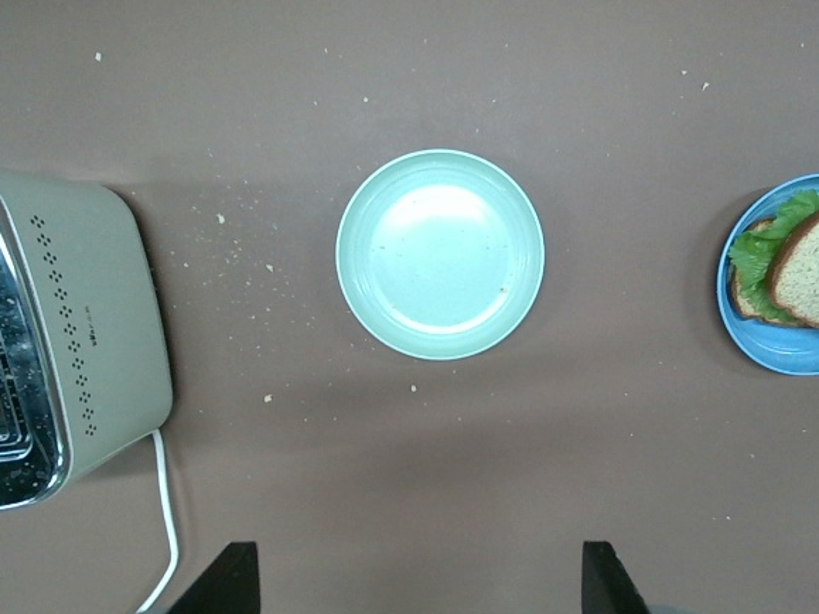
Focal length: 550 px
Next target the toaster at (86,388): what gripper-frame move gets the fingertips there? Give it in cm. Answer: Left 26.9 cm; up 0.9 cm; forward 24.6 cm.
